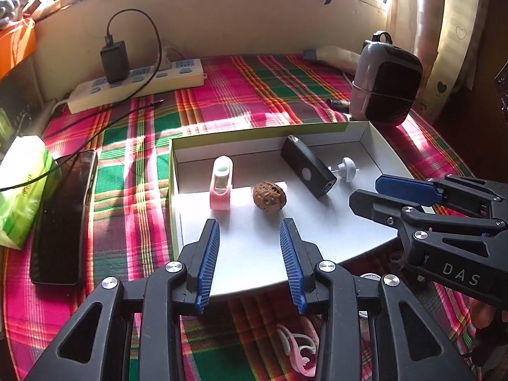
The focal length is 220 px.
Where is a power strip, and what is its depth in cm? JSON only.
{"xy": [136, 84], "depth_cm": 30.5}
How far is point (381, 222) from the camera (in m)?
0.114
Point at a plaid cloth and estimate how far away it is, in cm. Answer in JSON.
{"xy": [136, 212], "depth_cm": 18.3}
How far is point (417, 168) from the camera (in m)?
0.254
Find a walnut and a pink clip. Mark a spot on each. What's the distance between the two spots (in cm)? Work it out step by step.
Walnut: at (270, 196), depth ≈ 17.8 cm
Pink clip: at (299, 350), depth ≈ 10.5 cm
Offset across the image ≈ 10.0 cm
Depth offset = 17.8 − 10.5 = 7.3 cm
Straight-line distance = √(offset across the image² + depth offset²) = √(10.0² + 7.3²) = 12.4 cm
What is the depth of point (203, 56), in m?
0.434
